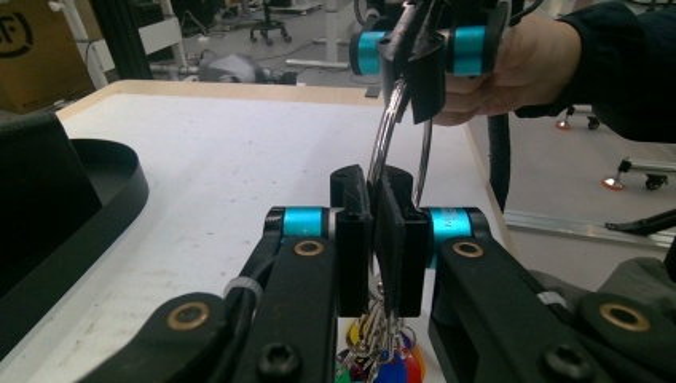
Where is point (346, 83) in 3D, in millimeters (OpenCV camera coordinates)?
(56, -714, 2298)

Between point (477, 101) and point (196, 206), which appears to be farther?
point (196, 206)

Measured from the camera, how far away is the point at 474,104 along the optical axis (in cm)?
20.9

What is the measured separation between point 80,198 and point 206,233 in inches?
3.80

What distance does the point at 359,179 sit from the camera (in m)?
0.102

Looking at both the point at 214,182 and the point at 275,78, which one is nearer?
the point at 214,182

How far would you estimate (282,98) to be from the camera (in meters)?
0.520

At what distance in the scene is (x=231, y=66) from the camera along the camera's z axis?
1.823 metres

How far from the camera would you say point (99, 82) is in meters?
1.860

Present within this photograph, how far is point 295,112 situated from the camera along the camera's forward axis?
1.481 ft

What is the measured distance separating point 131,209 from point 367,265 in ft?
0.852

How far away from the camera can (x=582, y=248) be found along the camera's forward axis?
44.37 inches

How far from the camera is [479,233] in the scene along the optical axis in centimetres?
8.4

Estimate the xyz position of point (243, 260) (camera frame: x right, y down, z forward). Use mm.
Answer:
(-68, 50, 247)

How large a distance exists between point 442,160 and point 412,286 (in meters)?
0.291

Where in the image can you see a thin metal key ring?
(389, 136)

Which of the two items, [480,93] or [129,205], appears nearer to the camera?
[480,93]

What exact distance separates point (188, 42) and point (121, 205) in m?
3.254
